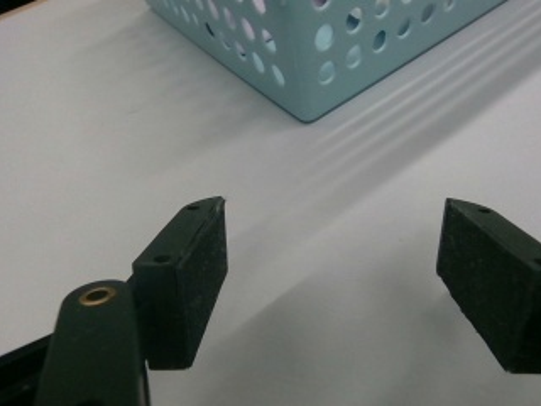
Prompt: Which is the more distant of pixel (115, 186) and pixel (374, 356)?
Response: pixel (115, 186)

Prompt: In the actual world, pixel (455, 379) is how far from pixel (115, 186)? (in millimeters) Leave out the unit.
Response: 177

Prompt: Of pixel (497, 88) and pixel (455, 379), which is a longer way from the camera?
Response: pixel (497, 88)

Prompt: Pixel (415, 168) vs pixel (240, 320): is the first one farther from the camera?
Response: yes

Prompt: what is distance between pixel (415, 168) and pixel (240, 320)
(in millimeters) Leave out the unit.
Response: 102

